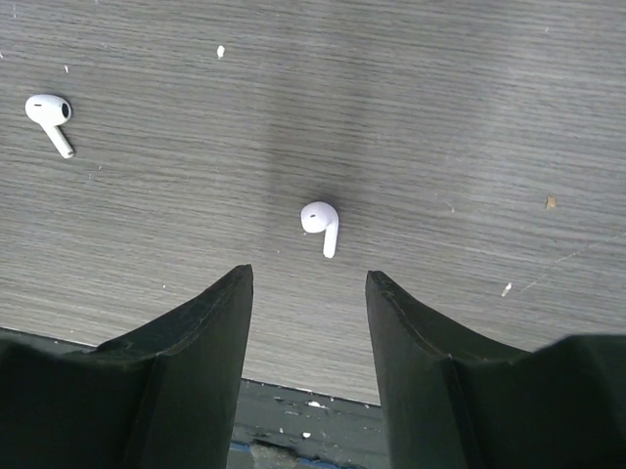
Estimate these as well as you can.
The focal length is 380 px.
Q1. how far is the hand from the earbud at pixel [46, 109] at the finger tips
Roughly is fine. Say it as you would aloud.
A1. One hundred fifty-two millimetres.

